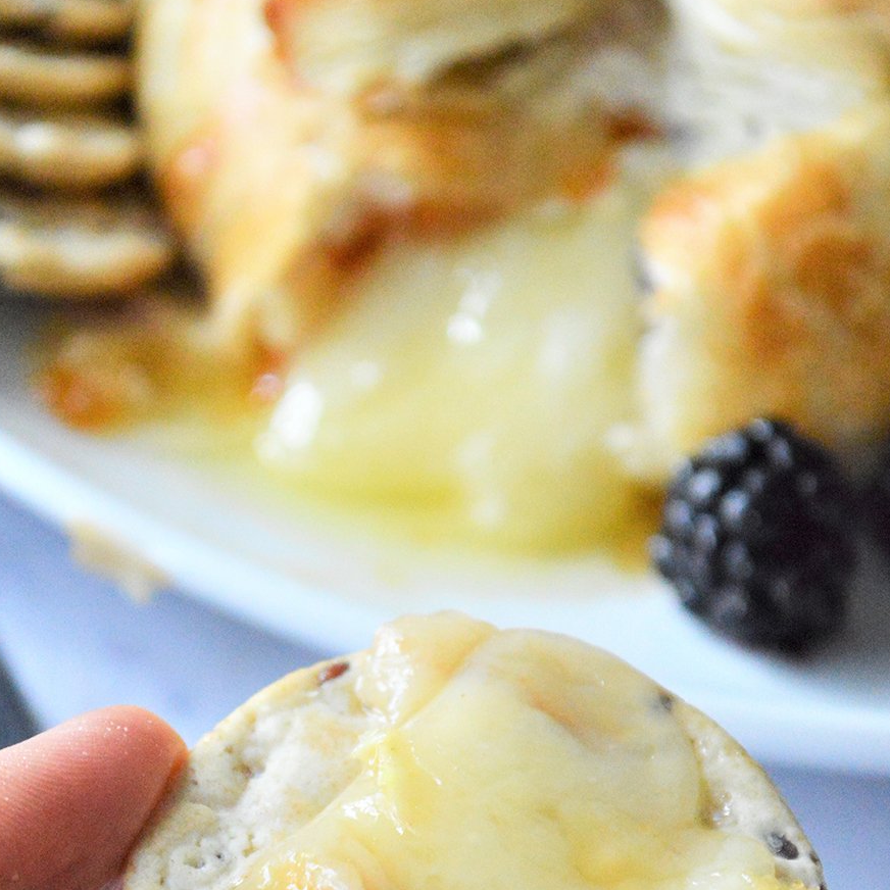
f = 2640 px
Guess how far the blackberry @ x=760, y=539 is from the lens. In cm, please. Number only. 29.7
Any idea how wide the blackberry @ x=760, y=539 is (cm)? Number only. 2.3
